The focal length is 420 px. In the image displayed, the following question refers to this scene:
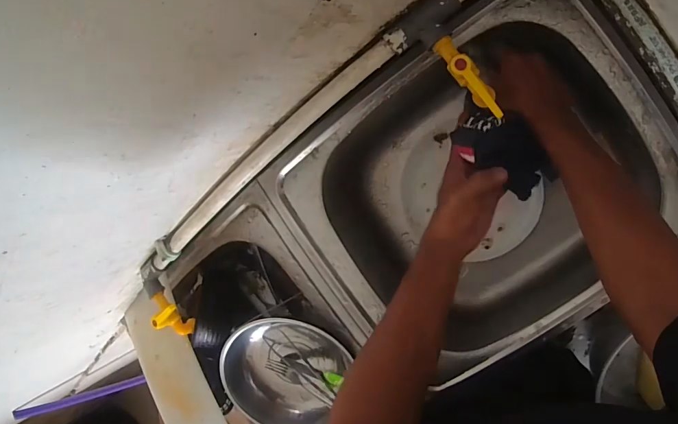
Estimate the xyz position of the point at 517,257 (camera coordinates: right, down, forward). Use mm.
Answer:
(279, 74, 620)

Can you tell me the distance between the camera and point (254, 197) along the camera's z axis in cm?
60.9

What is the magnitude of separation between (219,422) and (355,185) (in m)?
0.43

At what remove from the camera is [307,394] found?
654mm

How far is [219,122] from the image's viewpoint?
38.4 centimetres

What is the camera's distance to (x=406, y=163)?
25.61 inches

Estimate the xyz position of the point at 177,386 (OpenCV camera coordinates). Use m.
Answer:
(-0.294, 0.296, 0.650)

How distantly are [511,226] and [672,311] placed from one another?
36.4 cm

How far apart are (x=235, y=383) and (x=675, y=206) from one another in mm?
692

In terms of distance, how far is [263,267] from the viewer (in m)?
0.72

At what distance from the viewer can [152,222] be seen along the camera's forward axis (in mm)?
504

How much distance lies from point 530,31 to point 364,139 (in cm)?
29.5

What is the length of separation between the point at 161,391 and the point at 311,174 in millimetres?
500

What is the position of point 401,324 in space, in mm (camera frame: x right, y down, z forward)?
(57, 109, 396)

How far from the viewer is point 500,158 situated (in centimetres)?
42.7

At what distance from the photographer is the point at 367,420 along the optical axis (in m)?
0.35

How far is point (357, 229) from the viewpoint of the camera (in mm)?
619

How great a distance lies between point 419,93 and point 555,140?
0.29m
